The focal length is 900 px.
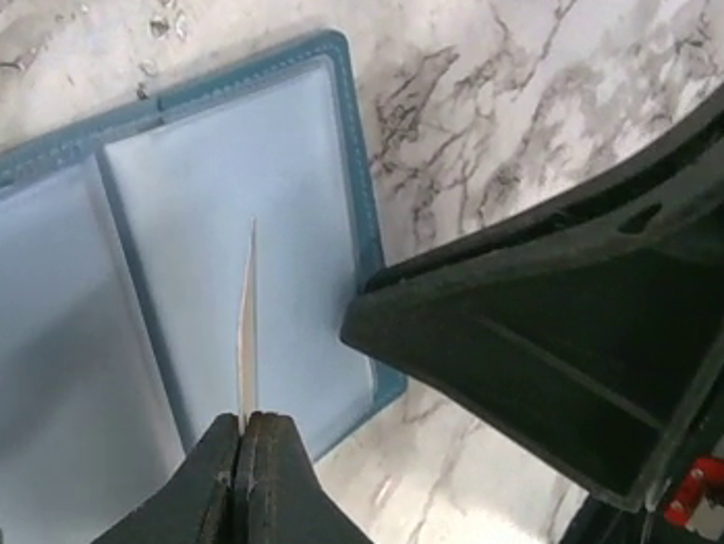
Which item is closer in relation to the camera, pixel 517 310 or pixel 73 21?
pixel 73 21

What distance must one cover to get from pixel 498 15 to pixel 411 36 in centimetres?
4.4

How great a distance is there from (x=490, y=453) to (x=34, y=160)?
20.3cm

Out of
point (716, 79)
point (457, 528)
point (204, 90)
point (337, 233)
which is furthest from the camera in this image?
point (716, 79)

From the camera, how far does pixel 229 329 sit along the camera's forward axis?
0.21 meters

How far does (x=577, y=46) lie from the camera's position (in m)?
0.32

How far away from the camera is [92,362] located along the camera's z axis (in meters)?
0.18

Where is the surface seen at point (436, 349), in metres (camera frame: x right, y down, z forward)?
(0.017, 0.019, 0.215)

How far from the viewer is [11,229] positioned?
165 millimetres

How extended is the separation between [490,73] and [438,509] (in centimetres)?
14.2

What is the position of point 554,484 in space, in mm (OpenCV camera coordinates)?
(76, 85, 360)

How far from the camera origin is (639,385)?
0.628ft

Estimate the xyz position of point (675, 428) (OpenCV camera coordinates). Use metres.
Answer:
(0.064, 0.032, 0.187)

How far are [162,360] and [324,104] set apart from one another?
7.5 cm

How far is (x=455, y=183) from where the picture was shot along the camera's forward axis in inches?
11.01

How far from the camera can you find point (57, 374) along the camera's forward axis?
0.18 m

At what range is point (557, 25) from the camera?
12.20 inches

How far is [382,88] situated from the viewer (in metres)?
0.25

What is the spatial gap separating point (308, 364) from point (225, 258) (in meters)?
0.04

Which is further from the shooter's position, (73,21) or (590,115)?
(590,115)

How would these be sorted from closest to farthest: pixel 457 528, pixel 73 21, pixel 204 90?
1. pixel 73 21
2. pixel 204 90
3. pixel 457 528

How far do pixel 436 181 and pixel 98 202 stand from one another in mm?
120

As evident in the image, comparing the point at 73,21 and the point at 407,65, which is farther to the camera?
the point at 407,65
